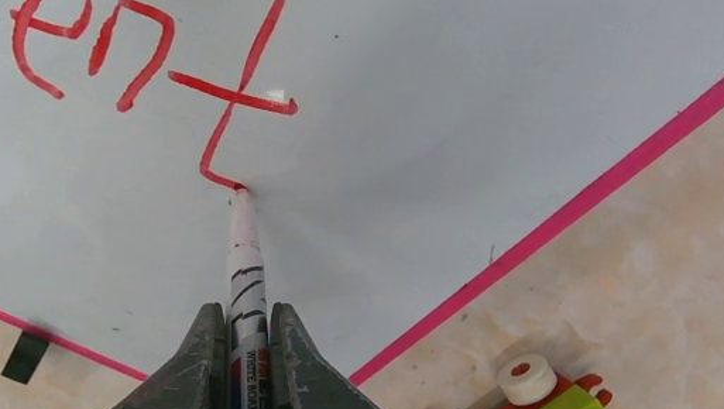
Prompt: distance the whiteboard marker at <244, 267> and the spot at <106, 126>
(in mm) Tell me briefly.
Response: Estimated: 64 mm.

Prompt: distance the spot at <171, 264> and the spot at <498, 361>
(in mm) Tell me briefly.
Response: Estimated: 200 mm.

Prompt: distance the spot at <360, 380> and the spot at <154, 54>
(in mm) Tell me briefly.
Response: Estimated: 145 mm.

